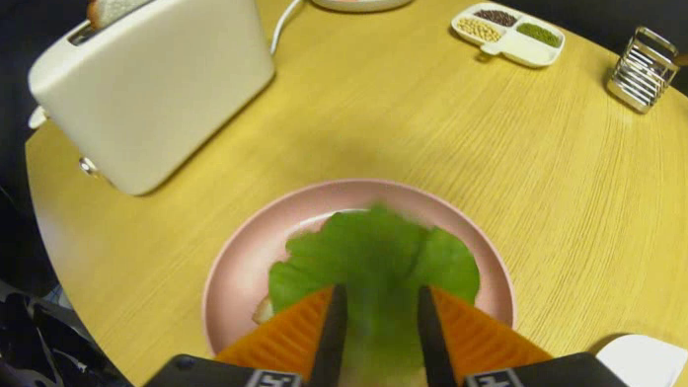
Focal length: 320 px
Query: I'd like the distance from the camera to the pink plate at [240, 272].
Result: Roughly 21.8 centimeters.
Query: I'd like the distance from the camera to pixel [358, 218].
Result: Roughly 20.0 centimeters.
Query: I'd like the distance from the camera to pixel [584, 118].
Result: Roughly 27.7 centimeters.
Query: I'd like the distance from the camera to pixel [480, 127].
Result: Roughly 28.3 centimeters.
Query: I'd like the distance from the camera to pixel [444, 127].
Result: Roughly 28.7 centimeters.
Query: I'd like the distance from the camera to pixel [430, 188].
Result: Roughly 25.4 centimeters.
